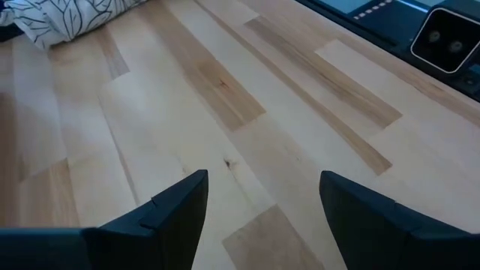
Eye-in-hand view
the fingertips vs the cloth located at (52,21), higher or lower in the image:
lower
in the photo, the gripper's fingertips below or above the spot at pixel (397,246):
above
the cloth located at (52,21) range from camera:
32.0 centimetres
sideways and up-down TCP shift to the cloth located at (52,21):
26.4 centimetres to the left; 9.2 centimetres up
